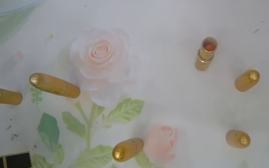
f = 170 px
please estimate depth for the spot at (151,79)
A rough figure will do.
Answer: The distance from the camera to the spot at (151,79) is 10 inches.
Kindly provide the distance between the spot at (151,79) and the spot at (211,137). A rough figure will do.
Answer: The Euclidean distance from the spot at (151,79) to the spot at (211,137) measures 4 inches.
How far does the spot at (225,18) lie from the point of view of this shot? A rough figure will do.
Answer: The range from the camera to the spot at (225,18) is 9 inches.
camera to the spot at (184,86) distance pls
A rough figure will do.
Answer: The camera's distance to the spot at (184,86) comes out to 9 inches.
